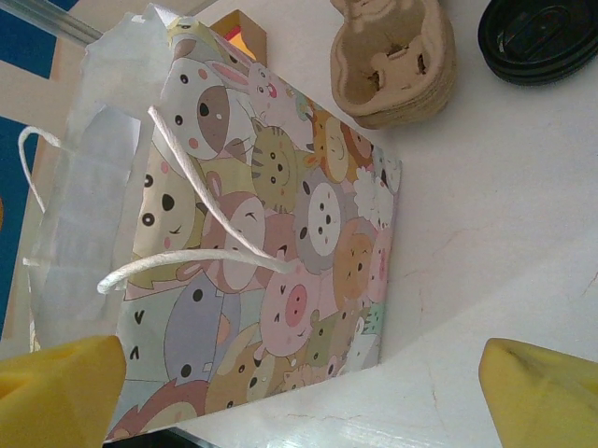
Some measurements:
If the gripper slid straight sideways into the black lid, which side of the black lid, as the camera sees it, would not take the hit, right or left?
right
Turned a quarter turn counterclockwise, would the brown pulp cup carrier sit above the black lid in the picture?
no
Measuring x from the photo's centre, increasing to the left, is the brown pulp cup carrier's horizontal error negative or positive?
negative
